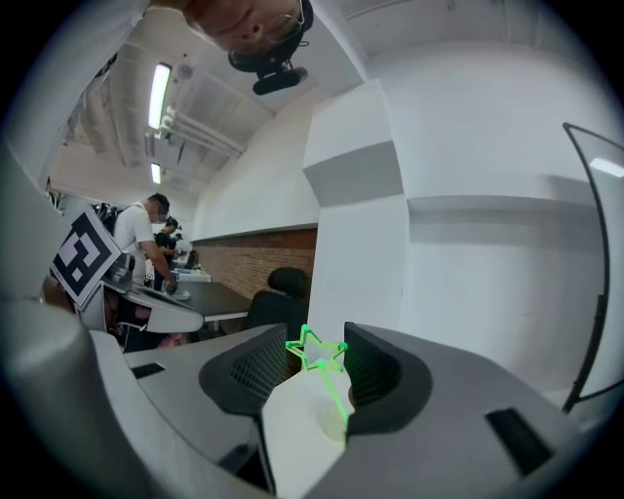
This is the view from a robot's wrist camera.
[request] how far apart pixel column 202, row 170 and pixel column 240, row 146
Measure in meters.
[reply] approximately 1.711m
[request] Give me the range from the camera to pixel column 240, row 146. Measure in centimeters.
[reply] approximately 180.7cm
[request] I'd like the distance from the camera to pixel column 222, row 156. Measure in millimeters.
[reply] approximately 2331mm
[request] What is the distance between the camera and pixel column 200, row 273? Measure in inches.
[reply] approximately 82.9in
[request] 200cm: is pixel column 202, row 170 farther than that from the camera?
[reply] yes
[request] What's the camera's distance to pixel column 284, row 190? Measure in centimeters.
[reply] approximately 102.3cm
